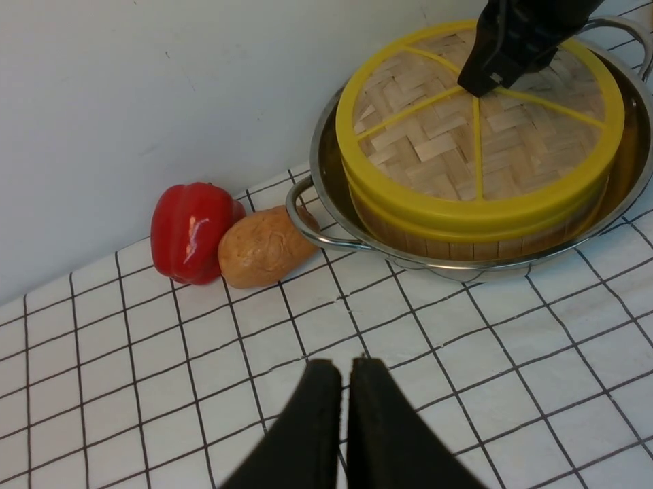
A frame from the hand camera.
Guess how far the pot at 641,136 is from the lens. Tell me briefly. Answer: Maybe 466 millimeters.
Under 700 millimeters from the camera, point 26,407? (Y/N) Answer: Y
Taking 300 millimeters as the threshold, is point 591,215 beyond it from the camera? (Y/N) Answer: Y
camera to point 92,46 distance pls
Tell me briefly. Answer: 463 millimeters.
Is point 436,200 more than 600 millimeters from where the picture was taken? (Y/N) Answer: N
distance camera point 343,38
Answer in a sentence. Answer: It's about 538 millimeters away.
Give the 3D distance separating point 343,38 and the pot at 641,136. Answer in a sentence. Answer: The distance is about 254 millimeters.
